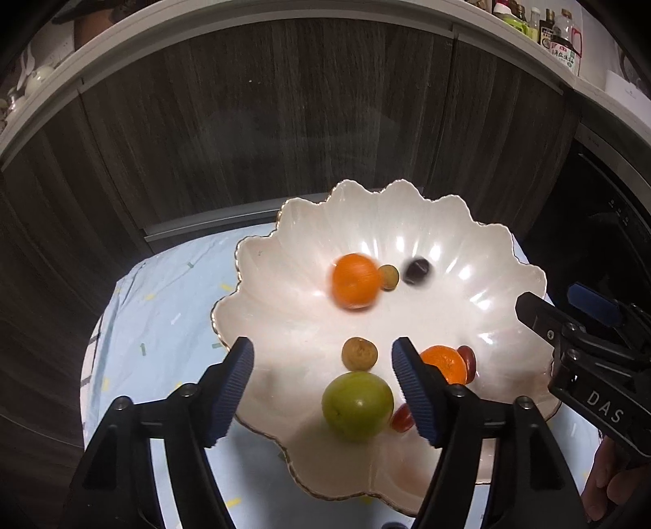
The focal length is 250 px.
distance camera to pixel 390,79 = 27.6 cm
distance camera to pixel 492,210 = 52.1 cm
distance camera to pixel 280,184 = 40.3 cm
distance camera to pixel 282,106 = 29.4 cm
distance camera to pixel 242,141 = 32.7 cm
